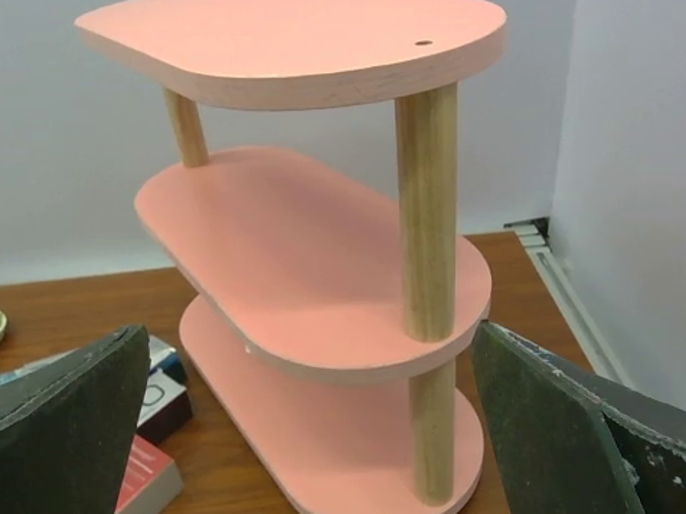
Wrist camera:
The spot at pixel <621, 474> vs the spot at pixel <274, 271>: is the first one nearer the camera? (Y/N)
Y
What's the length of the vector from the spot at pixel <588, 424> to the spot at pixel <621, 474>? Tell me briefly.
Just about 10 mm.
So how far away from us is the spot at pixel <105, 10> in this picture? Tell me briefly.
Its depth is about 474 mm.
